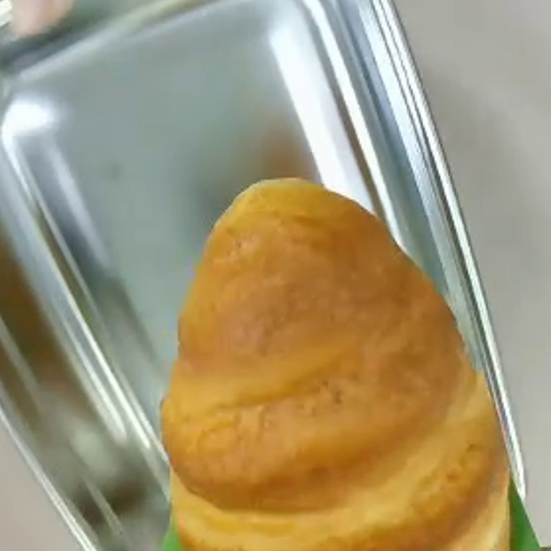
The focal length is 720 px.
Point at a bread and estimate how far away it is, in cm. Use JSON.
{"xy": [328, 419], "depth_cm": 9.2}
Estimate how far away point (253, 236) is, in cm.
9.5
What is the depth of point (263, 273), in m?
0.094
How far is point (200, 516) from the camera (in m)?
0.102
